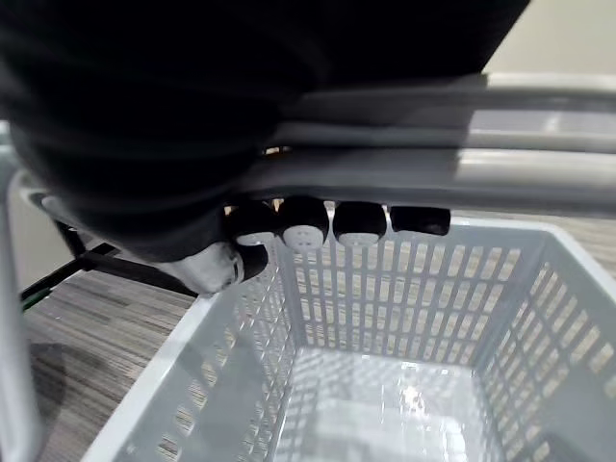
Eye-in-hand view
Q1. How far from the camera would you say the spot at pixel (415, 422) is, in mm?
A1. 317 millimeters

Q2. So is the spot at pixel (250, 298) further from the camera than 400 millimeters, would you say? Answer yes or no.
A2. no

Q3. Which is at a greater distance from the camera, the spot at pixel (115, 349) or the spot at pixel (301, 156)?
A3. the spot at pixel (115, 349)

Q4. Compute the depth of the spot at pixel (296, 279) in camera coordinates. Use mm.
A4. 326 millimeters

